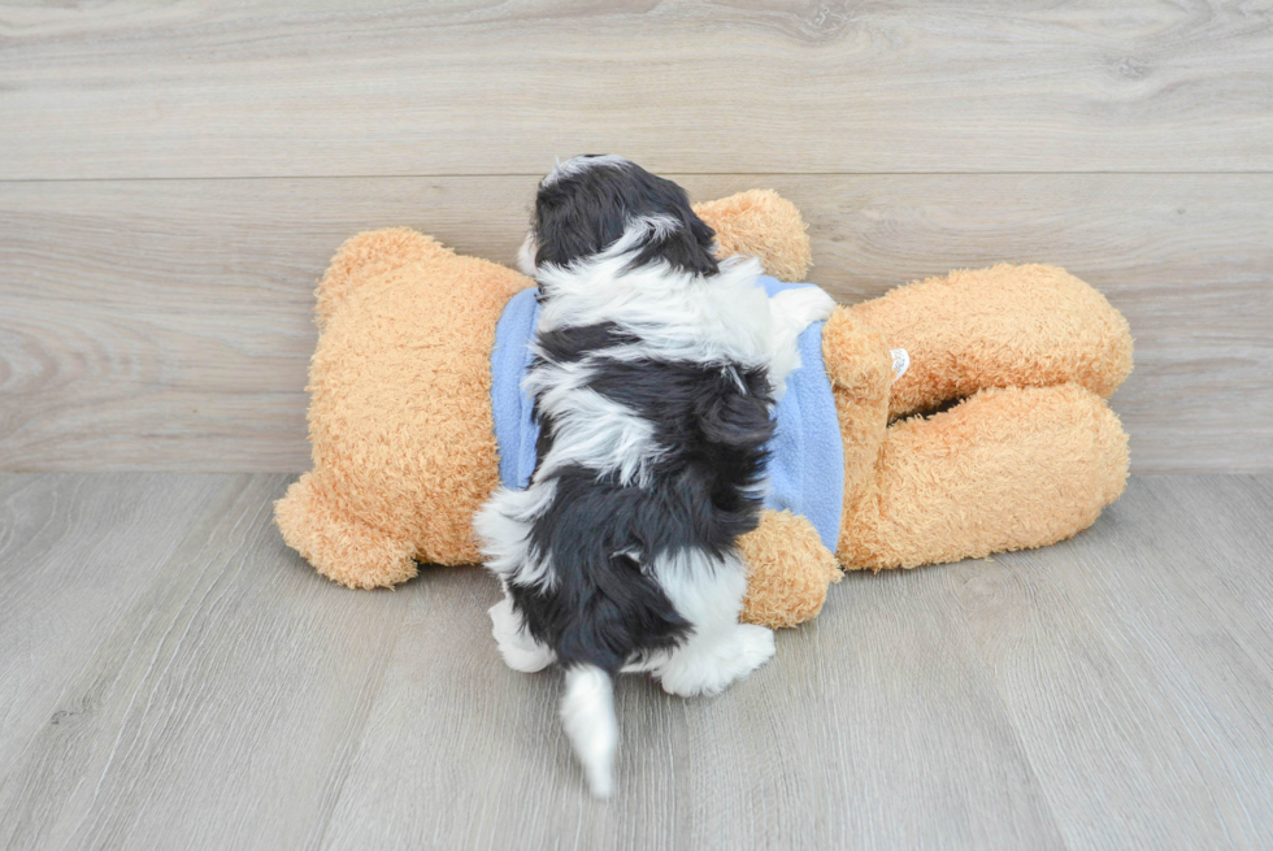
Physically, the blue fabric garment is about 7.2 inches in length.
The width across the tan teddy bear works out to 8.9 inches.
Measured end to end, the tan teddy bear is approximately 17.3 inches.
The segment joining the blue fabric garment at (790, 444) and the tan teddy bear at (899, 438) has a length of 3.4 inches.
